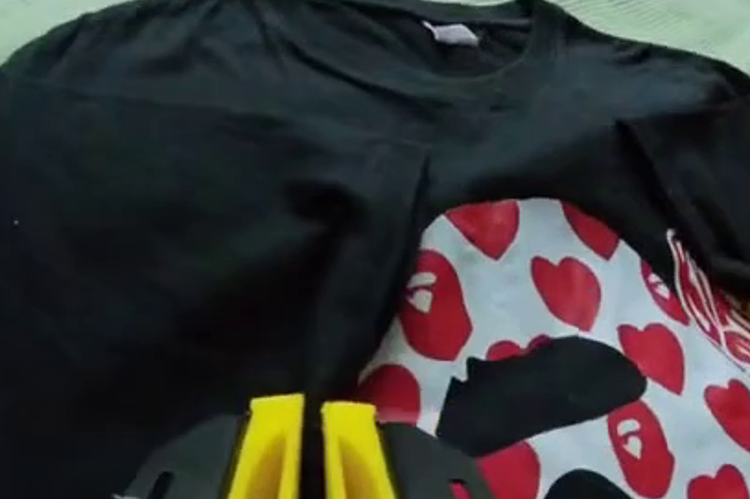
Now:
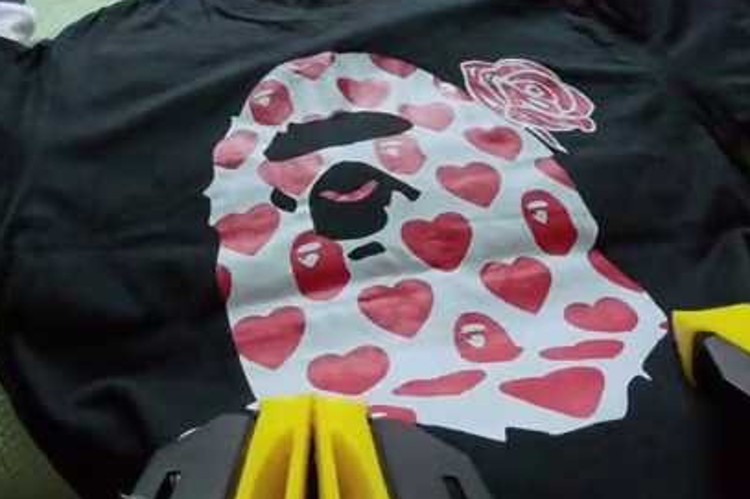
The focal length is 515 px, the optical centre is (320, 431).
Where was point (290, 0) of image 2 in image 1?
[405, 49]
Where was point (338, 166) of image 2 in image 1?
[559, 476]
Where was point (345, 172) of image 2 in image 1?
[571, 489]
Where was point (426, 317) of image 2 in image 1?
out of view
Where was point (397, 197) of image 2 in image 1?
out of view
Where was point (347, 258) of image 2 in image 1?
out of view
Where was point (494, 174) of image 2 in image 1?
[738, 483]
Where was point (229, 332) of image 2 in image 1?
out of view
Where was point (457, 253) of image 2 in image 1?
out of view
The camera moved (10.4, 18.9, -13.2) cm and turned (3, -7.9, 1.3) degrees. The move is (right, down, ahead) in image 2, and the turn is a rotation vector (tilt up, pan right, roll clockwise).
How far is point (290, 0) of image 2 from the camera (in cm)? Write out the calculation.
Match in image 1: (405, 49)
Lens distortion: too large to triangulate
Depth by eye ≈ 37.7 cm
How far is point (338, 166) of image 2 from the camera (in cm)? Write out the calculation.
Match in image 1: (559, 476)
Lens distortion: too large to triangulate
Depth by eye ≈ 29.9 cm
